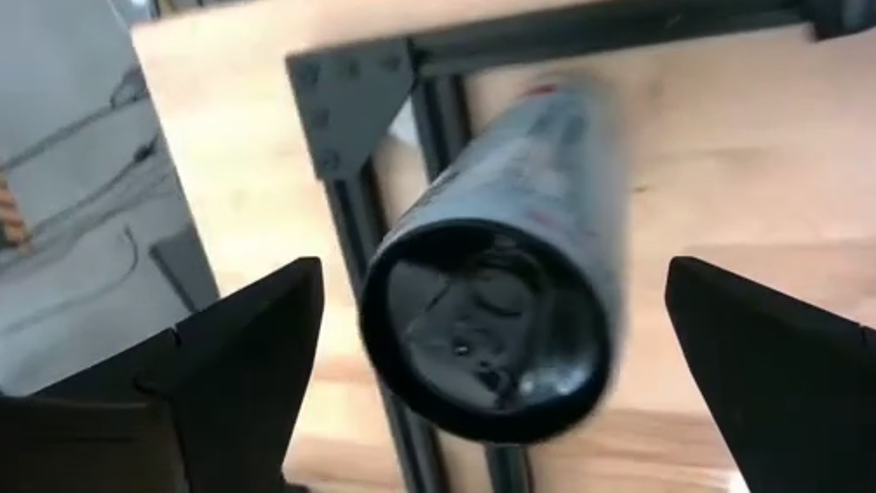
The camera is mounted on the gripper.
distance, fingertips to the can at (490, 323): 0.010 metres
